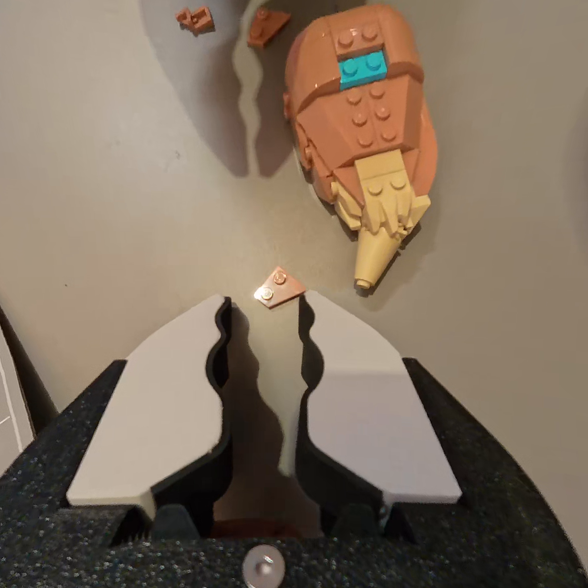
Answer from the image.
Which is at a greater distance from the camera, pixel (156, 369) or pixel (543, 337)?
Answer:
pixel (543, 337)
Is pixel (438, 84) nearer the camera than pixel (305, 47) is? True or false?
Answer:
false
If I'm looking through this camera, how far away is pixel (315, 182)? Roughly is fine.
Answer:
0.15 metres
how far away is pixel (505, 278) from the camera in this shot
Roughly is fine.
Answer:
0.15 metres
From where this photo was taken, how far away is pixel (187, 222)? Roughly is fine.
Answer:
0.15 metres
